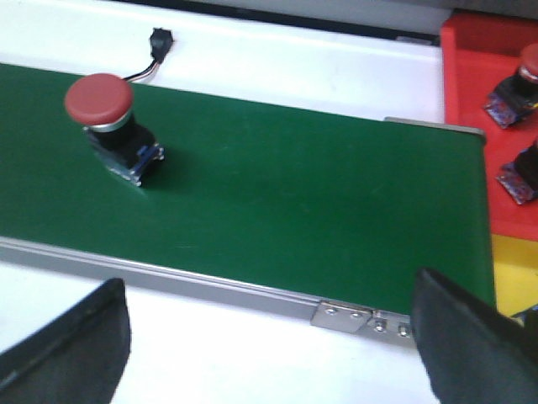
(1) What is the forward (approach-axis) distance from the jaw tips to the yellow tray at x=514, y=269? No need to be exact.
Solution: approximately 8 in
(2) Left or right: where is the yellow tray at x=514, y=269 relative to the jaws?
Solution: right
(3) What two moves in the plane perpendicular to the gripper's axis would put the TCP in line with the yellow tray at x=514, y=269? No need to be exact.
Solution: right 8 in, then down 4 in
